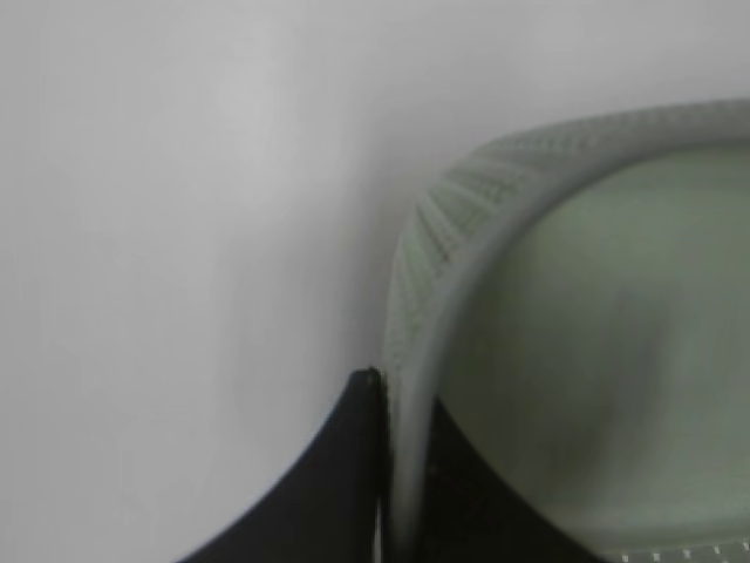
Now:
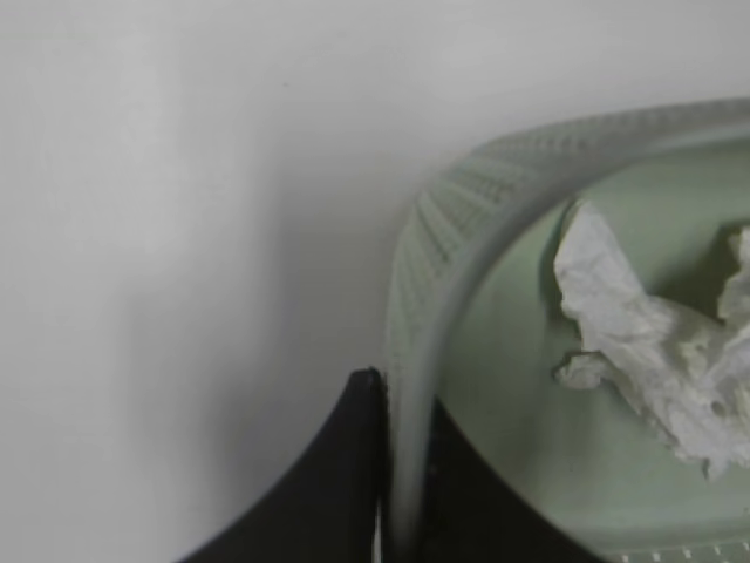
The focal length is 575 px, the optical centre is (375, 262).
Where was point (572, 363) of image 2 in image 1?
out of view
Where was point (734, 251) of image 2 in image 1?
out of view
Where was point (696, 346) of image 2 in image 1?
out of view
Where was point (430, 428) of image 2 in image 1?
on the gripper
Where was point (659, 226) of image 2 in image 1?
out of view
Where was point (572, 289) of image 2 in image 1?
out of view
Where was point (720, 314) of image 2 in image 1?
out of view
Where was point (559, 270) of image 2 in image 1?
out of view
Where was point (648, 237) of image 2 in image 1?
out of view
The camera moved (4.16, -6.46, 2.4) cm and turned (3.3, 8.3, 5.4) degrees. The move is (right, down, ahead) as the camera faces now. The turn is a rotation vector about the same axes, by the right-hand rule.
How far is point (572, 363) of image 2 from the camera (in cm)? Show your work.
In image 1: out of view, so can't triangulate
Depth ≈ 17.5 cm
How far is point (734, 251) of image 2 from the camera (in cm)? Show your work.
In image 1: out of view, so can't triangulate
Depth ≈ 17.1 cm
